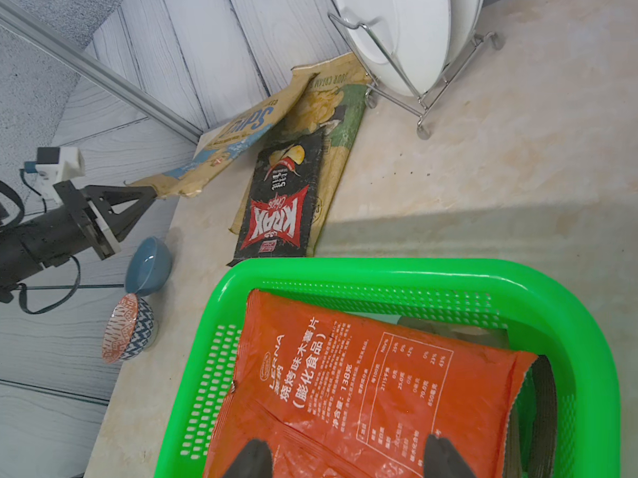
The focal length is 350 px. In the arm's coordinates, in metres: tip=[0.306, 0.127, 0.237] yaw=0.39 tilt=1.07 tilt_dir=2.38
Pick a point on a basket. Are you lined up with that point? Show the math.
Basket: pixel (493, 294)
Spot straight below the gripper: (497, 443)
Offset right in the image: about 0.010 m
Offset up in the image: about 0.077 m
Image right, in the arm's axes = (cos(yaw), sin(yaw)) = (cos(0.39), sin(0.39)) = (0.925, 0.380)
Image up, in the arm's axes = (-sin(yaw), cos(yaw)) = (-0.380, 0.925)
Move = offset right * image right + offset up * image up = 0.010 * (0.925, 0.380) + 0.077 * (-0.380, 0.925) = (-0.020, 0.075) m
New position = tip + move = (0.306, 0.127) + (-0.020, 0.075) = (0.286, 0.202) m
Distance to move = sqrt((-0.020)^2 + 0.075^2) = 0.078 m
Lined up (within 0.02 m)? 0.078 >= 0.02, so no
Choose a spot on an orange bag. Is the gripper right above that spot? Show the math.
Orange bag: pixel (346, 386)
Spot straight below the gripper: (497, 443)
Offset right in the image: about -0.103 m
Offset up in the image: about 0.033 m
Image right, in the arm's axes = (cos(yaw), sin(yaw)) = (cos(0.39), sin(0.39)) = (0.925, 0.380)
Image up, in the arm's axes = (-sin(yaw), cos(yaw)) = (-0.380, 0.925)
Move = offset right * image right + offset up * image up = -0.103 * (0.925, 0.380) + 0.033 * (-0.380, 0.925) = (-0.108, -0.009) m
New position = tip + move = (0.306, 0.127) + (-0.108, -0.009) = (0.198, 0.118) m
Distance to move = sqrt((-0.108)^2 + (-0.009)^2) = 0.108 m
Lined up (within 0.02 m)? 0.108 >= 0.02, so no
